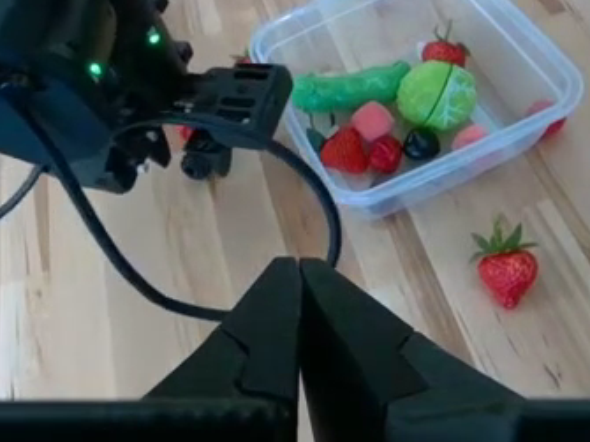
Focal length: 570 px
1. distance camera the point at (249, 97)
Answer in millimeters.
Approx. 312 mm.
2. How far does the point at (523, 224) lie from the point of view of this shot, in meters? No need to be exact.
Approx. 0.38 m.
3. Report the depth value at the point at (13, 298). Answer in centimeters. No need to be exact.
Approx. 42 cm.
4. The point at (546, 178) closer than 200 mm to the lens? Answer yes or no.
No.
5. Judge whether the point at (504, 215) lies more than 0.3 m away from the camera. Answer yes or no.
Yes.
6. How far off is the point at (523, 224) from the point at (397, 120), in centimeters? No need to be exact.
Approx. 12 cm.
